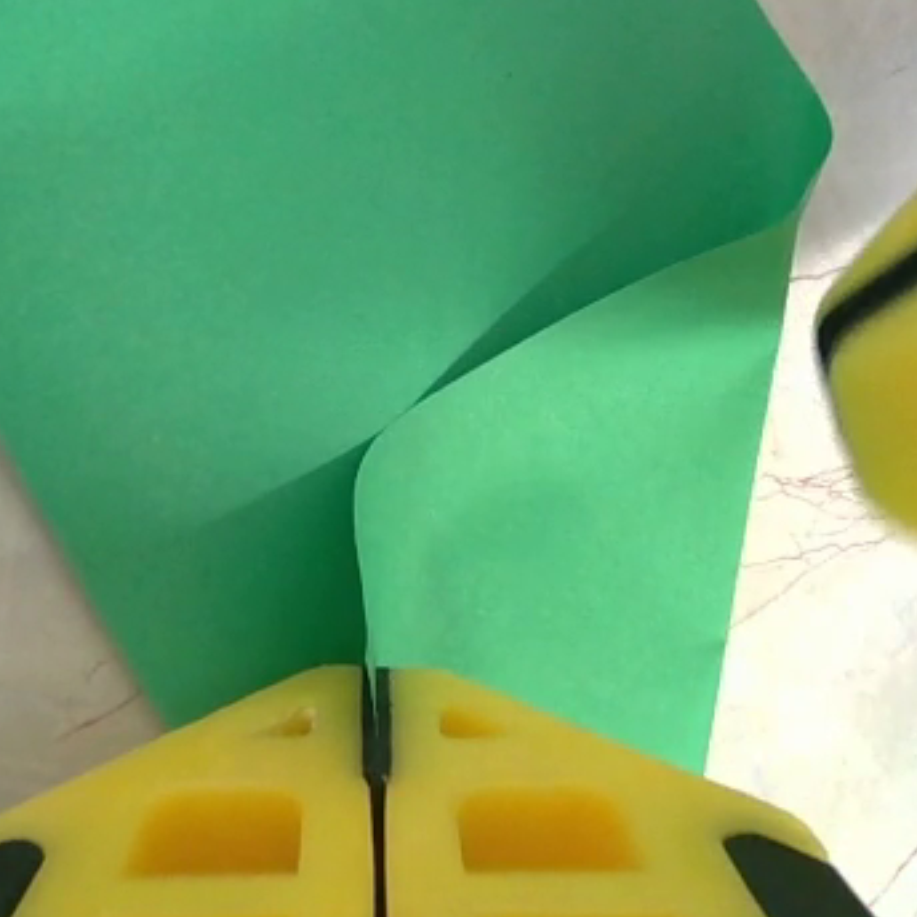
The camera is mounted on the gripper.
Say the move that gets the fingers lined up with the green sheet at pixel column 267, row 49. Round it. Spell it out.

One centimetre to the left, then five centimetres up

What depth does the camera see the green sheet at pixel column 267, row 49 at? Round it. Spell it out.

Nine centimetres

